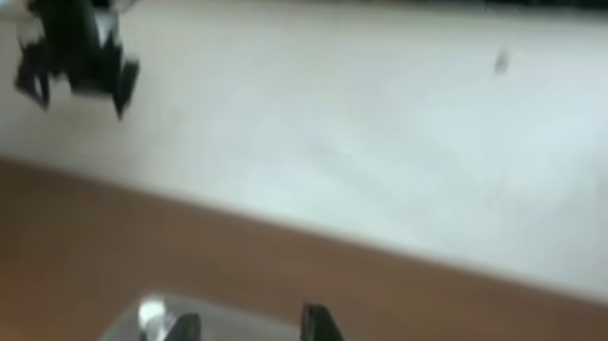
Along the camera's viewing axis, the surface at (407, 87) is 90 cm out.
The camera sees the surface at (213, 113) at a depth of 104 cm.
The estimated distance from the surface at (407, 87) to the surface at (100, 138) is 62 cm.
